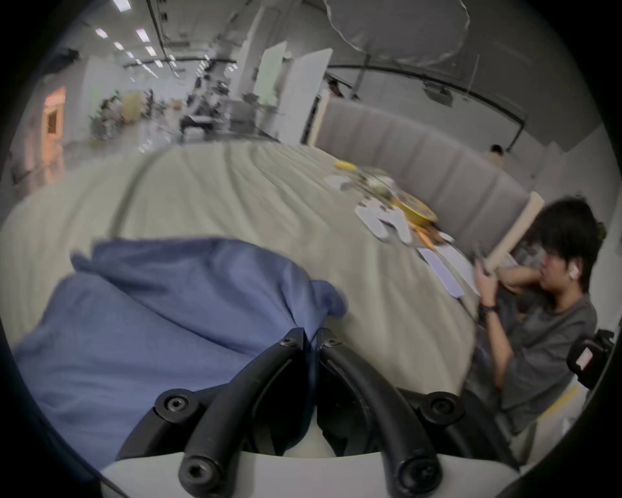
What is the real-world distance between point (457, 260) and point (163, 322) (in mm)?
704

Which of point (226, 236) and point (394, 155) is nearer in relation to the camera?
point (226, 236)

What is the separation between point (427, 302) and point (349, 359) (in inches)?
12.08

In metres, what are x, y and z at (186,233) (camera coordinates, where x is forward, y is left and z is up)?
(0.246, 0.196, 0.025)

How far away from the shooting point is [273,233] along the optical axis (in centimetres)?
31.2

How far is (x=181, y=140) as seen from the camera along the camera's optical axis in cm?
231.6

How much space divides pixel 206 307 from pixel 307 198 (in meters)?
0.36

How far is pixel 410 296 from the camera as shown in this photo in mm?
296

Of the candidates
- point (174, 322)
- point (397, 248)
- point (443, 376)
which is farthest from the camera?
point (397, 248)

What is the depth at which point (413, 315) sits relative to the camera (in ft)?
0.86

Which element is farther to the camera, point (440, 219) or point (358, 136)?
point (358, 136)

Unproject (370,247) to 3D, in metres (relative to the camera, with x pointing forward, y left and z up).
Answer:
(0.371, -0.123, 0.006)

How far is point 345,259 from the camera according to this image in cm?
31.7

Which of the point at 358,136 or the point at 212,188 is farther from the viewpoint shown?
the point at 358,136

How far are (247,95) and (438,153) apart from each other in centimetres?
368.5

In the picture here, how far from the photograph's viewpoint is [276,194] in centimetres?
42.1

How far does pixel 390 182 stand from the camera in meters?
0.62

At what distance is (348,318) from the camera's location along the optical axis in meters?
0.23

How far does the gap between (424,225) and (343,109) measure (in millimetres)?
722

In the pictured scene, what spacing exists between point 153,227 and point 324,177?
532 millimetres

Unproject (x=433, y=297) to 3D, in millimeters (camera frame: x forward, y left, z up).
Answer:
(311, -245, -96)

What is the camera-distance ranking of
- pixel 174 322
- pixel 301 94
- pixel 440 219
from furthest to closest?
pixel 301 94, pixel 440 219, pixel 174 322

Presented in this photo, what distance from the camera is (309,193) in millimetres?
477
